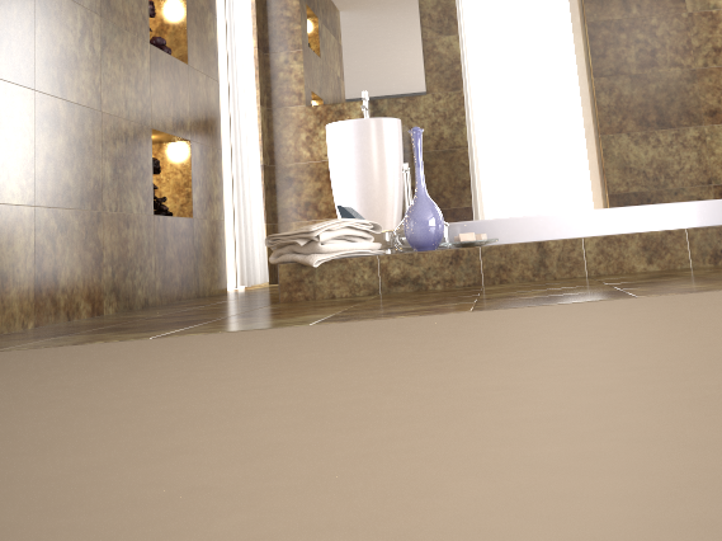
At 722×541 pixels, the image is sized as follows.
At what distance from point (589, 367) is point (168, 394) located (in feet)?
1.54

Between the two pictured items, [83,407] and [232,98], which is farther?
[232,98]

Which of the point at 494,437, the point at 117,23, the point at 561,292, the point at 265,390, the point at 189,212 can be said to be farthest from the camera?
the point at 189,212

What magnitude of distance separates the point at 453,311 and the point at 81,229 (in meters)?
1.90

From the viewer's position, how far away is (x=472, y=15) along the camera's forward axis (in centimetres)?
677

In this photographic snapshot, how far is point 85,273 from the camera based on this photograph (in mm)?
3899

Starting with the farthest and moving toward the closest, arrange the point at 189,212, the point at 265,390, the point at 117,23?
the point at 189,212, the point at 117,23, the point at 265,390

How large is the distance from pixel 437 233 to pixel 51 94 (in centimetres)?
134

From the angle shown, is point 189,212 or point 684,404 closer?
point 684,404

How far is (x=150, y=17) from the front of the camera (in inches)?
195

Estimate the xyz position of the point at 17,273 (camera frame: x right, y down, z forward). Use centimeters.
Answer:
(-100, 0, 337)

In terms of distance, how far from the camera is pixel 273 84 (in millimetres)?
6987

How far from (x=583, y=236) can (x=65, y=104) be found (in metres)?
1.79

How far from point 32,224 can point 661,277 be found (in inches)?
73.4

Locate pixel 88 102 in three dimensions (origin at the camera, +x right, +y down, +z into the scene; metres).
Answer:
(-0.97, -0.59, 3.93)

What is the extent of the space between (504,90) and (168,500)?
6.25 m

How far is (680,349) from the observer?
1268 millimetres

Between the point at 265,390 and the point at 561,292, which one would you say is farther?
the point at 561,292

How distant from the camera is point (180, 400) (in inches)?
49.0

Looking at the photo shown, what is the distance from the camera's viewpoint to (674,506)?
0.58 metres

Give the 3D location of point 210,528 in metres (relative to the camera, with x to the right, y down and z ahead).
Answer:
(-0.08, 0.13, 0.64)

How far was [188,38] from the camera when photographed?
5233 mm

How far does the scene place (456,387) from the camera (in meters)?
1.13
